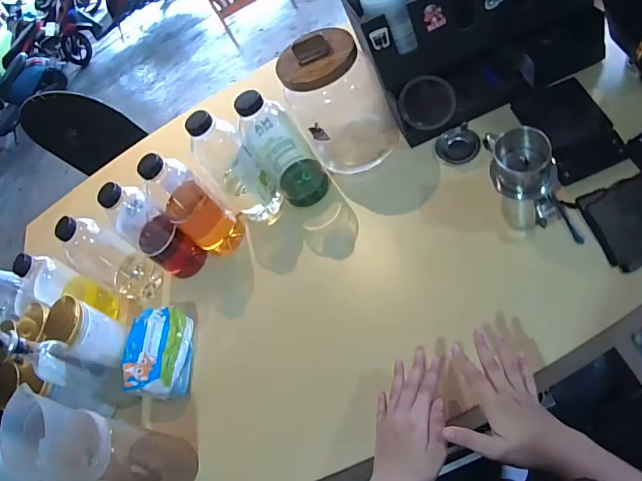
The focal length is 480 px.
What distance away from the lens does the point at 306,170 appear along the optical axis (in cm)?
78.7

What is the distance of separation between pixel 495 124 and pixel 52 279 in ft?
2.639

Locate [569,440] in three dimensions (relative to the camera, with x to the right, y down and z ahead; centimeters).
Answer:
(23.9, 20.2, 39.7)

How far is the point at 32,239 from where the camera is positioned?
109.0 cm

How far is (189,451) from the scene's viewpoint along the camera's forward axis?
0.657 metres

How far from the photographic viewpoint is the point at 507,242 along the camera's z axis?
2.128ft

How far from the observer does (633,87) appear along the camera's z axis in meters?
0.696

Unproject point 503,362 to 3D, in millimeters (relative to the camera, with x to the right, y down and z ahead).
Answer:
(199, 137, 491)

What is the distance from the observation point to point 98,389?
2.367 feet

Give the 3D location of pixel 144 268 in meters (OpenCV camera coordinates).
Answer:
(-0.327, 0.053, 0.844)

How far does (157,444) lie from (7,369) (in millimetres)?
305

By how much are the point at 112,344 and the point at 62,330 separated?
9.0 cm

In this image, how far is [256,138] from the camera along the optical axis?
73.7 cm

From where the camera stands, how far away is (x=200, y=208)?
2.490 feet

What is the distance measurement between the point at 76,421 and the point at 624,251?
29.67 inches

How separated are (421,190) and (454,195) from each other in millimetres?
53

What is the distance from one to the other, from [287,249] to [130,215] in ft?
0.910

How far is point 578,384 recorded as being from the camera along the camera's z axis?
1.132m
